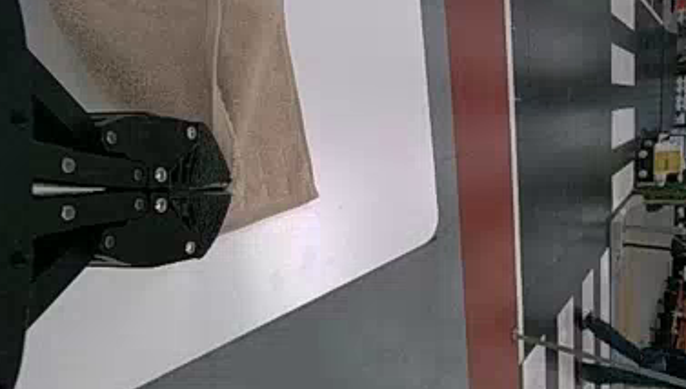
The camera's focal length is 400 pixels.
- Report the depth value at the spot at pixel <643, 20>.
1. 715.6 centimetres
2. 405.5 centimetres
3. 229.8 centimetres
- 1
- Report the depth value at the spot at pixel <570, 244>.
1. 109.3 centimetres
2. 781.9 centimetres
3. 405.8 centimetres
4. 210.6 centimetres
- 3
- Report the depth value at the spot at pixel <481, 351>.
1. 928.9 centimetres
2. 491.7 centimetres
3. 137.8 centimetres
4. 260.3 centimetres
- 4
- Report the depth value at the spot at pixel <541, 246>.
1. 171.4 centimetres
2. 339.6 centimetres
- 2
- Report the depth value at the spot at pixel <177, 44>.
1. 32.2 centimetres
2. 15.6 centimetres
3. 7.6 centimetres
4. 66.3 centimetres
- 1
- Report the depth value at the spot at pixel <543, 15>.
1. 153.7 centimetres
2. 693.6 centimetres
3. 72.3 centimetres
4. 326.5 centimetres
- 4
